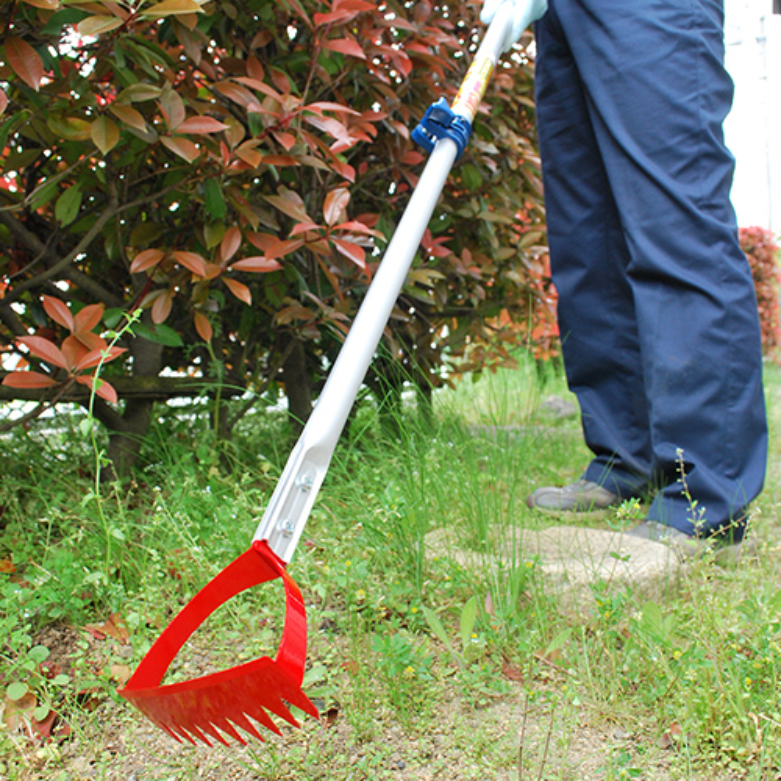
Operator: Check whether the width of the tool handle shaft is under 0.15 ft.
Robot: yes
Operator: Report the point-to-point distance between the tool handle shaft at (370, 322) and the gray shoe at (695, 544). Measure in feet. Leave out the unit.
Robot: 2
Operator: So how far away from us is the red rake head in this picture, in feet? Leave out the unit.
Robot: 4
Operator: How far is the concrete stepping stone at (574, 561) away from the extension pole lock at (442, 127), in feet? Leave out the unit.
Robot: 2
